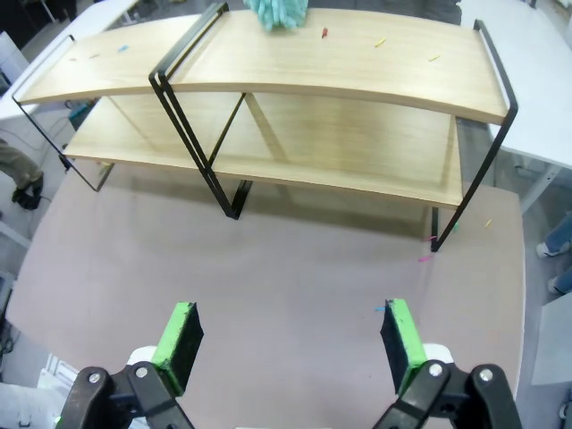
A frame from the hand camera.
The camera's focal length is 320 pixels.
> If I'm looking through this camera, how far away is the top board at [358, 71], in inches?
It's 12.3in away.
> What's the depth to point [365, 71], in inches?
Roughly 12.3in.
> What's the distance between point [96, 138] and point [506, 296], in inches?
Around 34.7in.
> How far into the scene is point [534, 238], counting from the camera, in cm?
It's roughly 133.1cm from the lens.
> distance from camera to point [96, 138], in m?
Close to 0.599m.
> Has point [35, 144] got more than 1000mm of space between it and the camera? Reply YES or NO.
YES
